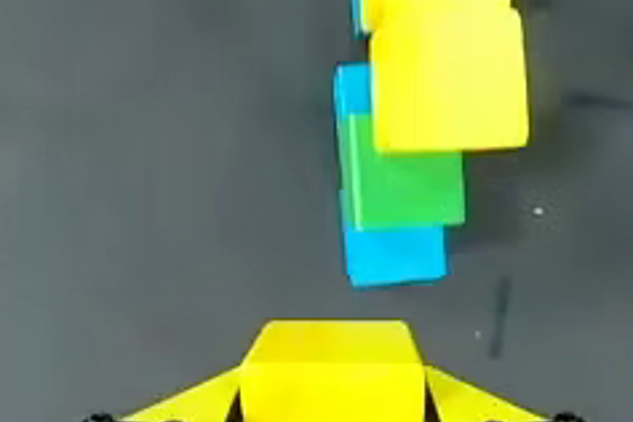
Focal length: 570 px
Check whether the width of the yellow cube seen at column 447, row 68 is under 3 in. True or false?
true
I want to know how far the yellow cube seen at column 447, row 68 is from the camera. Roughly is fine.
5 in
